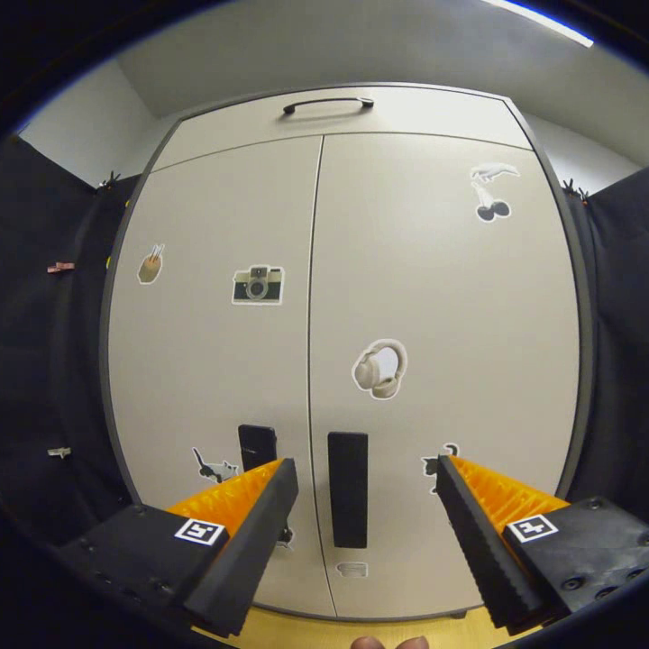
**Set the gripper width for the headphone sticker at (381, 363): how wide is it? In millimetres, please.**
41 millimetres

**Checking: how far is the headphone sticker at (381, 363) from the dark handle at (345, 443)? In millimetres, please.**
83 millimetres

